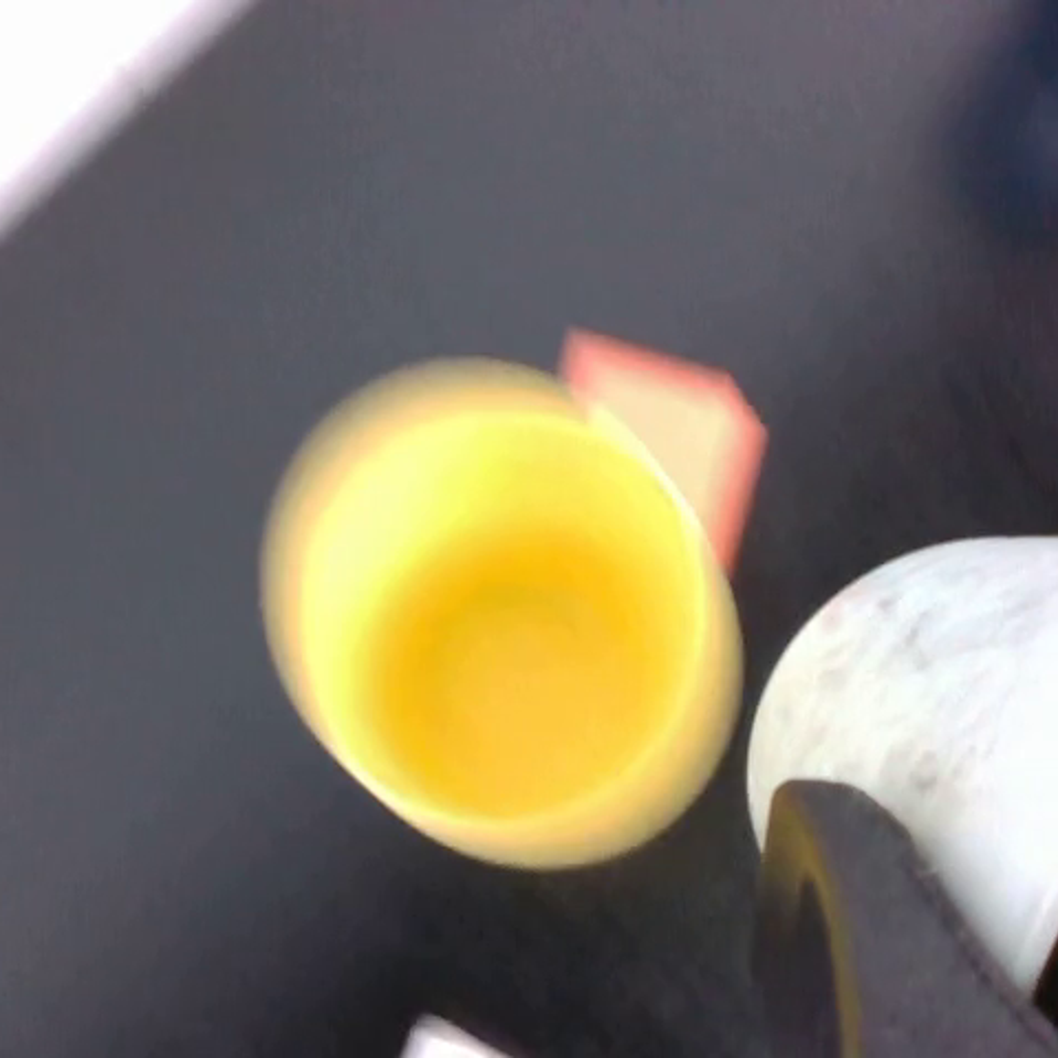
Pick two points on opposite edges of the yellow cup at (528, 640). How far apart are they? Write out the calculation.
Actual span: about 13.7 cm
Edge pixels: (317, 429), (689, 802)
Apparent span = sqrt((689 - 317)^2 + (802 - 429)^2) = 527 px
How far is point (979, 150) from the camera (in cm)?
36.4
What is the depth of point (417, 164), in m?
0.386
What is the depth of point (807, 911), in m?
0.105
